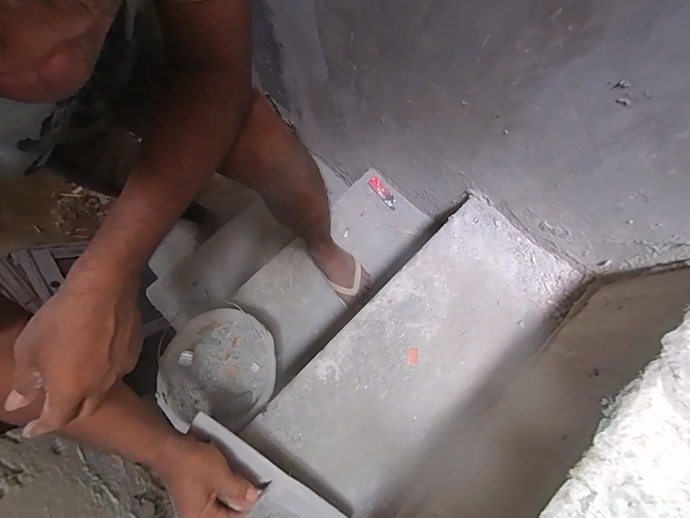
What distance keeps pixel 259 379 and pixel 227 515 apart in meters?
0.226

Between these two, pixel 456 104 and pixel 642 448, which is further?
pixel 456 104

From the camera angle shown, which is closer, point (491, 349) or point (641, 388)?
point (641, 388)

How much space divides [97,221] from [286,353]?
6.428ft

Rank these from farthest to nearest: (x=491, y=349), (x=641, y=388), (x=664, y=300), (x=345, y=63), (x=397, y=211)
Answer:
(x=397, y=211), (x=345, y=63), (x=491, y=349), (x=664, y=300), (x=641, y=388)

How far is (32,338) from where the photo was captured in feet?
0.794

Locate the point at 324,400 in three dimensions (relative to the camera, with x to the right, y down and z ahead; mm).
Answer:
(-36, 247, 527)

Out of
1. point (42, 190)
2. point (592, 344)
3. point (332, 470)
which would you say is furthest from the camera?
point (42, 190)

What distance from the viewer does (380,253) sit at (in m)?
0.841

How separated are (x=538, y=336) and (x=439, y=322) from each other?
7.21 inches

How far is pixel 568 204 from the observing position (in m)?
0.485

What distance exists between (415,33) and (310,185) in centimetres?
28.1

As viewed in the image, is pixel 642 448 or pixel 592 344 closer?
pixel 642 448

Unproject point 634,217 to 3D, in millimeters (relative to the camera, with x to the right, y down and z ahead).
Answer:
(404, -57, 421)

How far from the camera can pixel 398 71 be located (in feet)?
1.768

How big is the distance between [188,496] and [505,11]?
0.692 metres

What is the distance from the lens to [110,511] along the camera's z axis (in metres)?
0.373

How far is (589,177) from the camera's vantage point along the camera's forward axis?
426 mm

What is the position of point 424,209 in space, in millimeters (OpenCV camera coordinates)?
(223, -138, 844)

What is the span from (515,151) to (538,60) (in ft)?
0.469

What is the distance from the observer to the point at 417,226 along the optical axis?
858 millimetres

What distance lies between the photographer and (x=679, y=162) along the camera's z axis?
0.337m

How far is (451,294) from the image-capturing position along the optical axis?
585mm
